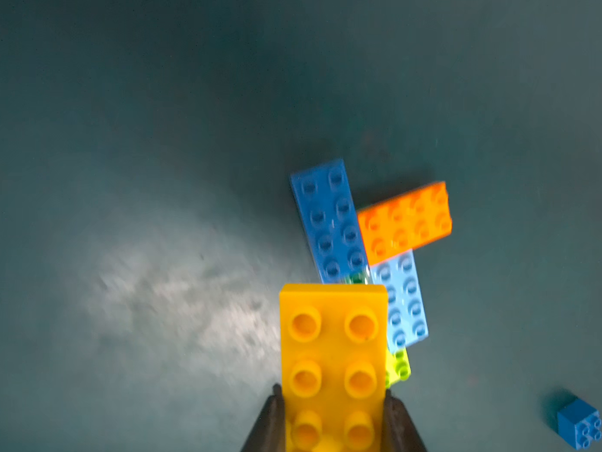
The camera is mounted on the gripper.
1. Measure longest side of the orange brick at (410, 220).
61 mm.
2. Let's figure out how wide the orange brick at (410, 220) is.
35 mm.
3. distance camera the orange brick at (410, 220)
185 mm.
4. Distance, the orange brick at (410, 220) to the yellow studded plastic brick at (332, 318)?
117 mm.
